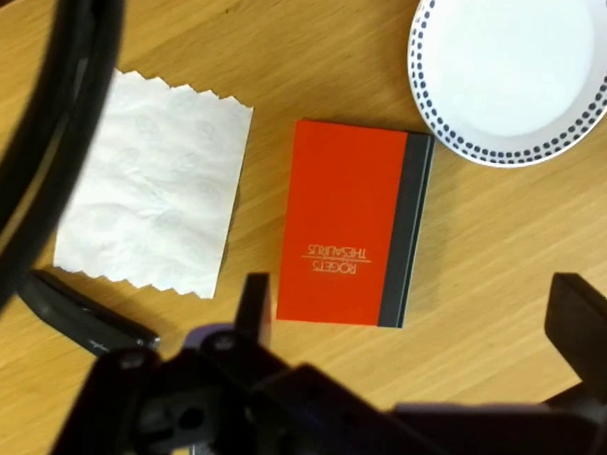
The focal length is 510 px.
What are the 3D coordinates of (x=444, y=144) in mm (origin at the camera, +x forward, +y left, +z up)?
(609, -168, 99)

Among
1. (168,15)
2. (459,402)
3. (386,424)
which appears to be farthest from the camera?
(459,402)

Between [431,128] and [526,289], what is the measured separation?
0.26m

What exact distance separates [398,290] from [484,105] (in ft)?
0.80

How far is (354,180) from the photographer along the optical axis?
1.914ft

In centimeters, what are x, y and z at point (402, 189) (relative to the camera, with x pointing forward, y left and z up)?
(59.2, -11.4, 4.4)

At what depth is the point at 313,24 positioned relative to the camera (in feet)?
1.90

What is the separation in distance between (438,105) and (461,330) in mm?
306

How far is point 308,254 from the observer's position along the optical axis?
0.60 m

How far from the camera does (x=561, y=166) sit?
0.65m

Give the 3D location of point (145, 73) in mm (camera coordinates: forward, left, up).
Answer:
(575, 175, 171)

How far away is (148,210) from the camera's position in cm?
61.3

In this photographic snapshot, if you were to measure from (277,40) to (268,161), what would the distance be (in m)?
0.14

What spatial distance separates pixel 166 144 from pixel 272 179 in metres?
0.13

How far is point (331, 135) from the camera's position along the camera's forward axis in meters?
0.57

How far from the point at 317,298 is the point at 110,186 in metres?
0.28

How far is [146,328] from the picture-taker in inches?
25.49

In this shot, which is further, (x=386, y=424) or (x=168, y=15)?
(x=168, y=15)

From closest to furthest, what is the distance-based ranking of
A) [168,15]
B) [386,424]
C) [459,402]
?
[386,424] → [168,15] → [459,402]

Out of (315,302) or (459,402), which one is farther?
(459,402)

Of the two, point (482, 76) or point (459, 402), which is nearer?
point (482, 76)

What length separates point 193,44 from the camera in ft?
1.88

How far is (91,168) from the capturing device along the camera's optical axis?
0.59 metres
